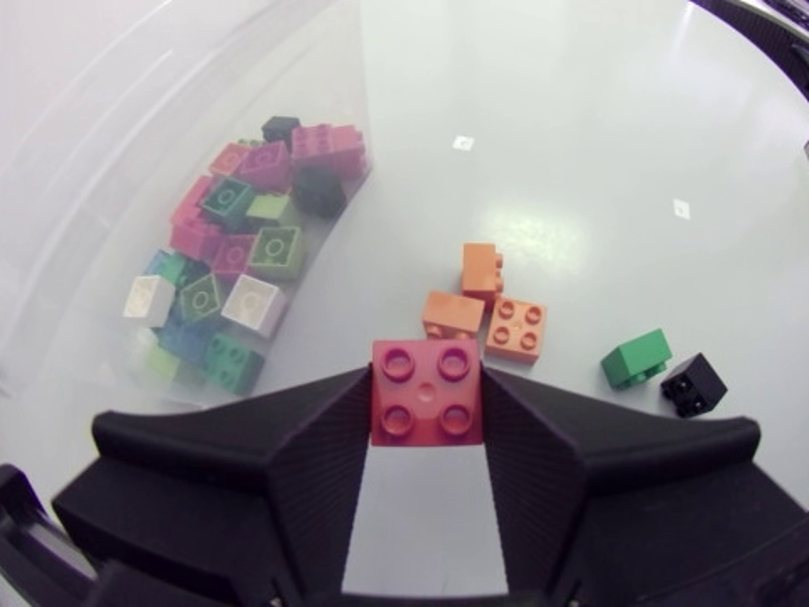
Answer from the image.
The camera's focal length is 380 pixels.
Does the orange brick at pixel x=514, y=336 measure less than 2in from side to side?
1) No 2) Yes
2
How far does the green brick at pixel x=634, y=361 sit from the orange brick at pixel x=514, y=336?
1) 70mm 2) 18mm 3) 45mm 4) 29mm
1
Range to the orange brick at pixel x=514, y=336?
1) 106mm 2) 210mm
2
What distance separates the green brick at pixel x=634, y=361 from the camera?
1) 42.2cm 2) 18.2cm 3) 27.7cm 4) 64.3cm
2
